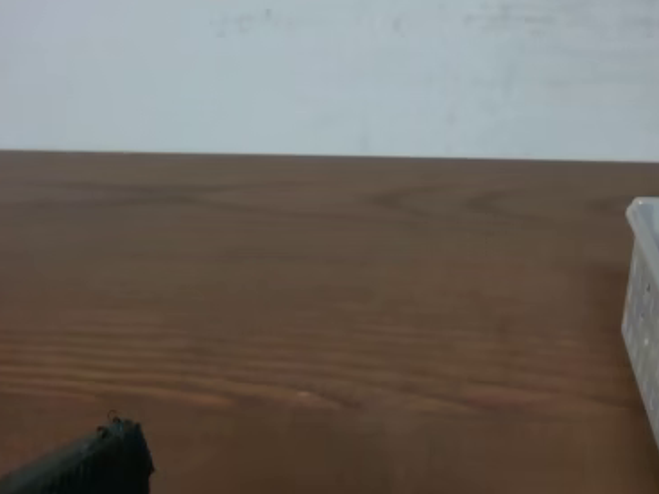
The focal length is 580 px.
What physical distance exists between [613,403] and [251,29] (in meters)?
0.460

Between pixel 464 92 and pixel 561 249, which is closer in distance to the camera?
pixel 561 249

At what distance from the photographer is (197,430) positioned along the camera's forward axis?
1.054ft

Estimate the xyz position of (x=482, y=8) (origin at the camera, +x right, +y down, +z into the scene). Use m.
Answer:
(0.142, -0.222, 0.524)

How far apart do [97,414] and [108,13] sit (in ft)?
1.341

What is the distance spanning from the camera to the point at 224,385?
0.348 meters

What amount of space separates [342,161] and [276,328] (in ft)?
0.881

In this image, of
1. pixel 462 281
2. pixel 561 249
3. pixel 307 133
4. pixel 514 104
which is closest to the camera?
pixel 462 281

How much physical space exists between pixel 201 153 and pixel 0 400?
13.84 inches

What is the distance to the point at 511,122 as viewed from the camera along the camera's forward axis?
1.890ft

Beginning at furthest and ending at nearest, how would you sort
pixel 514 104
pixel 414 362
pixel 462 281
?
pixel 514 104 > pixel 462 281 > pixel 414 362

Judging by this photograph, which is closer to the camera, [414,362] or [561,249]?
[414,362]

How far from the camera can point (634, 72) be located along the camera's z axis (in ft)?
1.737

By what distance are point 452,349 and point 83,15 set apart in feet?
1.580

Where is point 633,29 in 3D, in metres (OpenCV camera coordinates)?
(0.285, -0.205, 0.510)

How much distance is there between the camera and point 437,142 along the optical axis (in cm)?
60.1

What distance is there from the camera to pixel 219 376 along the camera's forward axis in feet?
1.163

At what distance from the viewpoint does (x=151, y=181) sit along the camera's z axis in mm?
597

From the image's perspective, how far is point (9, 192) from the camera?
23.34 inches

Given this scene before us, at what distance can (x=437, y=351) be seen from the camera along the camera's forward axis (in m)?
0.358

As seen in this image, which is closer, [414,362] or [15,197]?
[414,362]

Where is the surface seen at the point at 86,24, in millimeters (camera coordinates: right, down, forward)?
(-230, -215, 596)

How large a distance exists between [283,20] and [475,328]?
35.6 centimetres
